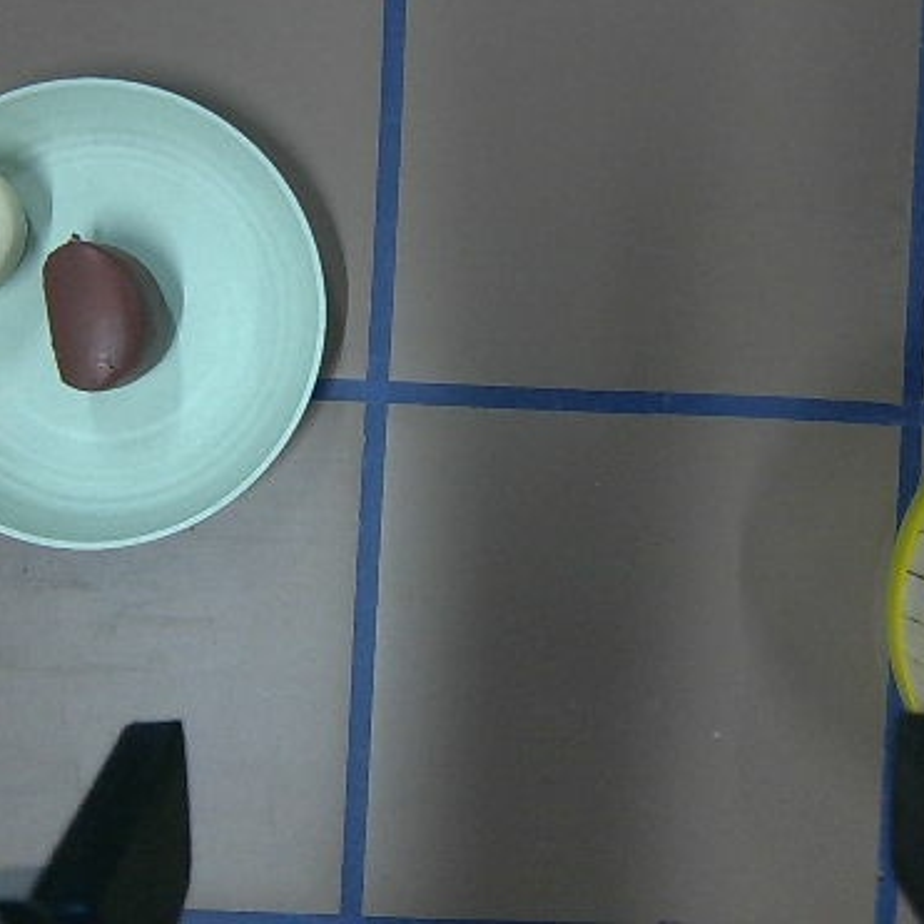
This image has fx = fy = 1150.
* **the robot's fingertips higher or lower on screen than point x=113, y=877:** higher
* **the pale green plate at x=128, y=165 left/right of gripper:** left
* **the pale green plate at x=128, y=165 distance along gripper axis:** 36.7 cm
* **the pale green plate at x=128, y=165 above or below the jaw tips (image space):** above
